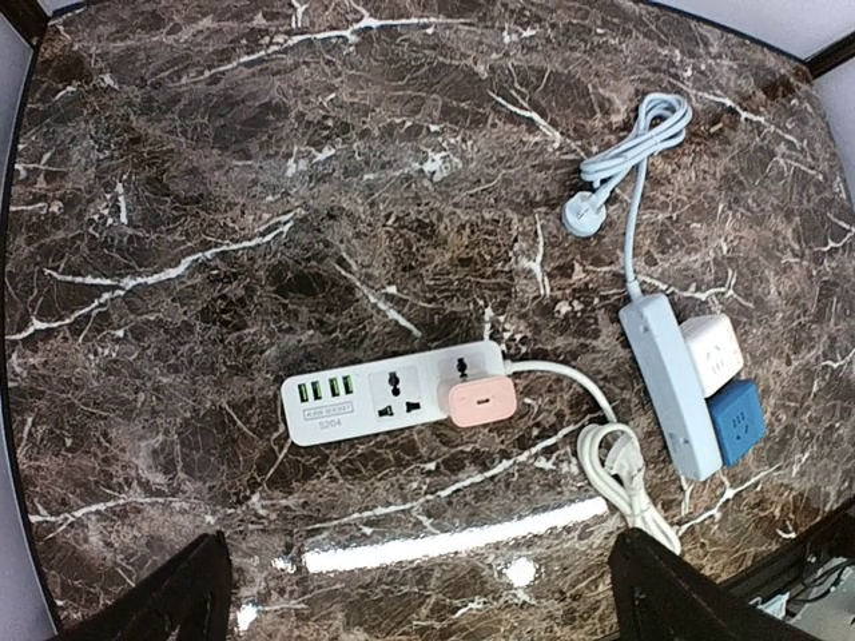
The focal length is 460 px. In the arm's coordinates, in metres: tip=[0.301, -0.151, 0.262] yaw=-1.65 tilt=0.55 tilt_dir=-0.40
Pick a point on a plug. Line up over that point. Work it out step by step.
Plug: at (708, 334)
Spot straight below the gripper: (362, 434)
Error right in the picture ≈ 0.285 m
Error up in the picture ≈ 0.066 m
Picture right, in the arm's axes = (cos(yaw), sin(yaw)) = (cos(-1.65), sin(-1.65)) = (-0.079, -0.997)
Picture up, in the arm's axes = (-sin(yaw), cos(yaw)) = (0.997, -0.079)
Move = error right × picture right + error up × picture up = 0.285 × (-0.079, -0.997) + 0.066 × (0.997, -0.079) = (0.043, -0.289) m
New position = tip + move = (0.301, -0.151) + (0.043, -0.289) = (0.344, -0.440) m
Distance to move = √(0.043² + (-0.289)²) = 0.292 m
Lined up already (within 0.02 m)? 0.292 ≥ 0.02, so no
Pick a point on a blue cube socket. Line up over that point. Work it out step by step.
Blue cube socket: at (735, 406)
Spot straight below the gripper: (362, 434)
Error right in the picture ≈ 0.317 m
Error up in the picture ≈ 0.001 m
Picture right, in the arm's axes = (cos(yaw), sin(yaw)) = (cos(-1.65), sin(-1.65)) = (-0.079, -0.997)
Picture up, in the arm's axes = (-sin(yaw), cos(yaw)) = (0.997, -0.079)
Move = error right × picture right + error up × picture up = 0.317 × (-0.079, -0.997) + 0.001 × (0.997, -0.079) = (-0.024, -0.316) m
New position = tip + move = (0.301, -0.151) + (-0.024, -0.316) = (0.277, -0.467) m
Distance to move = √((-0.024)² + (-0.316)²) = 0.317 m
Lined up already (within 0.02 m)? 0.317 ≥ 0.02, so no
